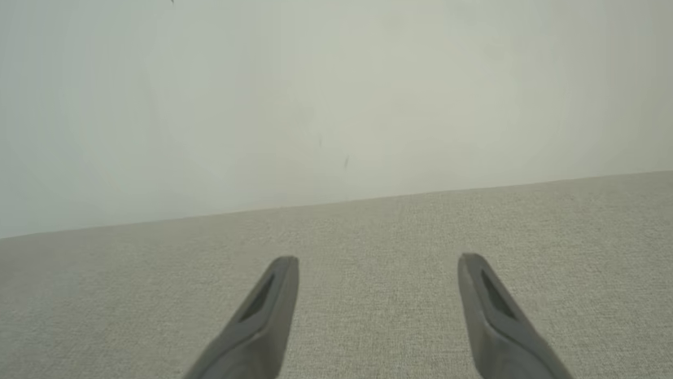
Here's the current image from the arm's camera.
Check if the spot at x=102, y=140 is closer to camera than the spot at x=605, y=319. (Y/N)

N.

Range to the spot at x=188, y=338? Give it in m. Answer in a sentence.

The depth is 0.28 metres.

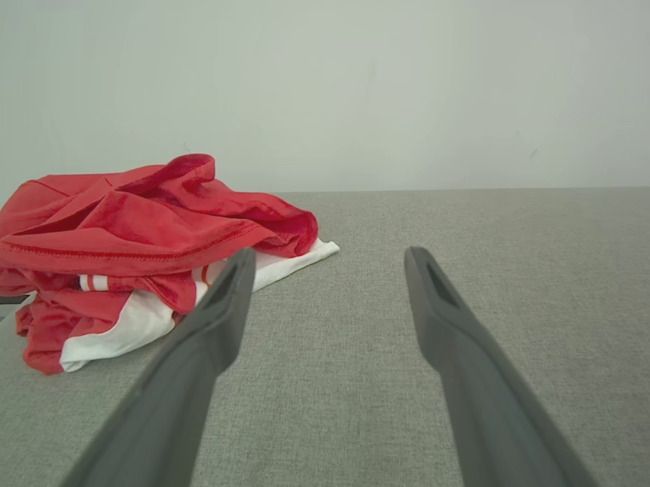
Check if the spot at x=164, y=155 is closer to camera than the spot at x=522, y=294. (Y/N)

N.

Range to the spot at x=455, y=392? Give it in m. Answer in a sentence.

The depth is 0.07 metres.

